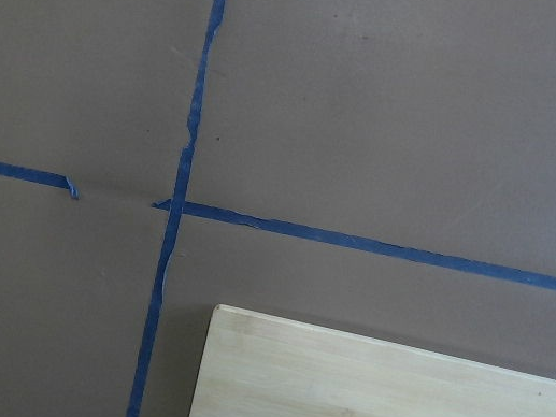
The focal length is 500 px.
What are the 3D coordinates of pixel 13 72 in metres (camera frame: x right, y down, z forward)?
(-0.209, -0.108, 0.387)

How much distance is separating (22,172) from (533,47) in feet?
1.351

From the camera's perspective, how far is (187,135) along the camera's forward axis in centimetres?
38.9

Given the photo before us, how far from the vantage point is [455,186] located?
394 mm

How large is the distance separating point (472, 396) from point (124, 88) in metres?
0.357

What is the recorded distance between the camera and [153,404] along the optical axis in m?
0.384

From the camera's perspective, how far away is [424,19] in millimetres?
396

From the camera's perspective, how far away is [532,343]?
0.393 metres

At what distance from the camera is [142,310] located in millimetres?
386

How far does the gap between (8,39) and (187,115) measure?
15.5cm

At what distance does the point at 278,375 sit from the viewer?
37.3cm

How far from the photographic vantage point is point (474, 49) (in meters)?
0.396

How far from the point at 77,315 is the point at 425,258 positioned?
277mm

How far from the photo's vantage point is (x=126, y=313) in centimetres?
38.5

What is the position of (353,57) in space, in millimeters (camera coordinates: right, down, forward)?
(58, -118, 394)

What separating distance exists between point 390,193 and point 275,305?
125mm

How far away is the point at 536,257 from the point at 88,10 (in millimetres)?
400

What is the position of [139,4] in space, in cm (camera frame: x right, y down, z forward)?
(-10.9, -16.0, 39.0)
